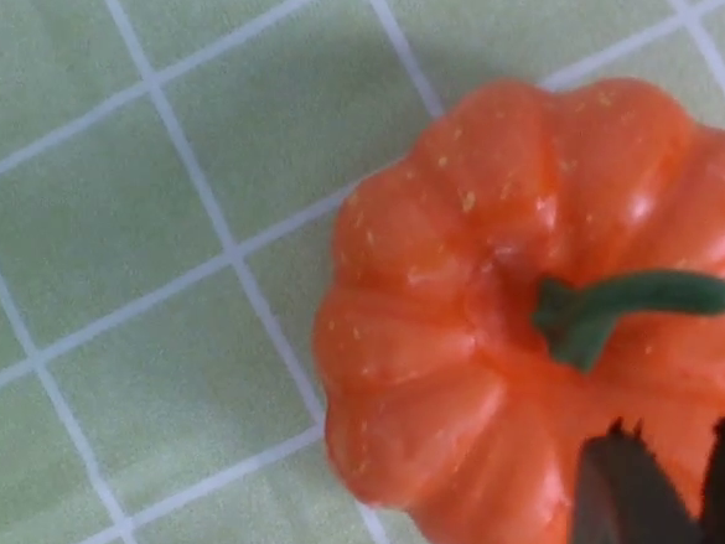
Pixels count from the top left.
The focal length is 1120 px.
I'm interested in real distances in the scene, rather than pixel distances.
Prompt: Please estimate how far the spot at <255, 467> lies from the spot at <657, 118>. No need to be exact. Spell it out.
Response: Ten centimetres

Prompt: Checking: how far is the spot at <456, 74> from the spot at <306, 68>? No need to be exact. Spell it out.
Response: Three centimetres

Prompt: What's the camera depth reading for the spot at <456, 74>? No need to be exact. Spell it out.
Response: Twenty-three centimetres

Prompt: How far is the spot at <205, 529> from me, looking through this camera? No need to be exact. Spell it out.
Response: Twenty-three centimetres

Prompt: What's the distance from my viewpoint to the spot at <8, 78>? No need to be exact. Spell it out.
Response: Twenty-four centimetres

